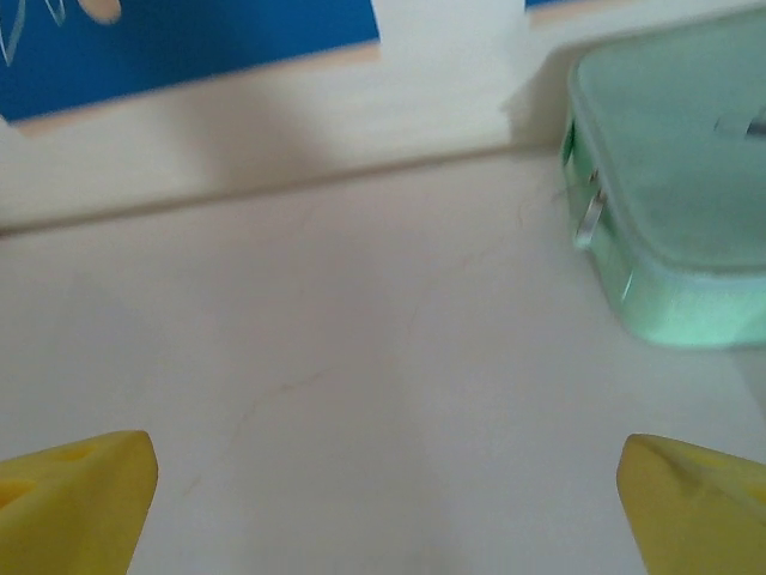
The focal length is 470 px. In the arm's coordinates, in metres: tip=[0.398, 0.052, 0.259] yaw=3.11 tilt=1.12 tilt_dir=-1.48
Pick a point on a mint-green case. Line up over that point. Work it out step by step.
Mint-green case: pixel (681, 180)
Where the gripper would land: below the picture
Offset right in the picture: about 0.162 m
Offset up in the picture: about 0.211 m
Picture right, in the arm's axes = (cos(yaw), sin(yaw)) = (cos(3.11), sin(3.11)) = (-1.000, 0.032)
Picture up, in the arm's axes = (-sin(yaw), cos(yaw)) = (-0.032, -1.000)
Move = offset right * picture right + offset up * picture up = 0.162 * (-1.000, 0.032) + 0.211 * (-0.032, -1.000) = (-0.169, -0.206) m
Goal = tip + move = (0.398, 0.052) + (-0.169, -0.206) = (0.229, -0.154) m
Length of the move = sqrt((-0.169)^2 + (-0.206)^2) = 0.266 m
Lined up to begin with (within 0.02 m)? 0.266 >= 0.02, so no
